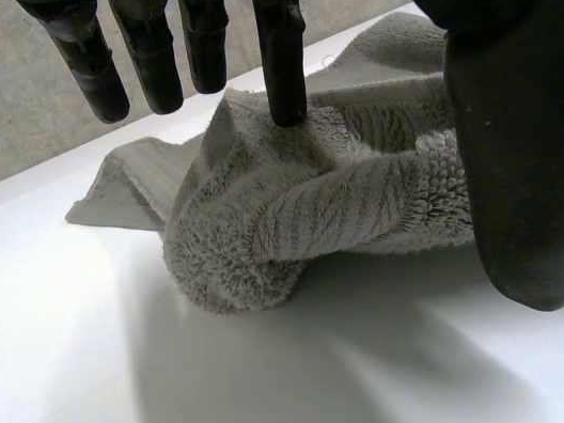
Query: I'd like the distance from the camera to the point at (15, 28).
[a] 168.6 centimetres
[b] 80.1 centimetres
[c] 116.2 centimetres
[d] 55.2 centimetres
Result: [d] 55.2 centimetres
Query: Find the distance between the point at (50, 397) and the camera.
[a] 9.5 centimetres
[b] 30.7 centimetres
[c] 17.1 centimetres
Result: [c] 17.1 centimetres
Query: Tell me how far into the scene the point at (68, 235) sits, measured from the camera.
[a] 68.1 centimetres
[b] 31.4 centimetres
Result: [b] 31.4 centimetres
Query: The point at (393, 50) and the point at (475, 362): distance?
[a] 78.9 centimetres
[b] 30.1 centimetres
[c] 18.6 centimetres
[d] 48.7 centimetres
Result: [b] 30.1 centimetres
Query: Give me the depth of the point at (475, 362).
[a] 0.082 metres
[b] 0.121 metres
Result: [b] 0.121 metres
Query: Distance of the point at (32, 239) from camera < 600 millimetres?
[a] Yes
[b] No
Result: [a] Yes
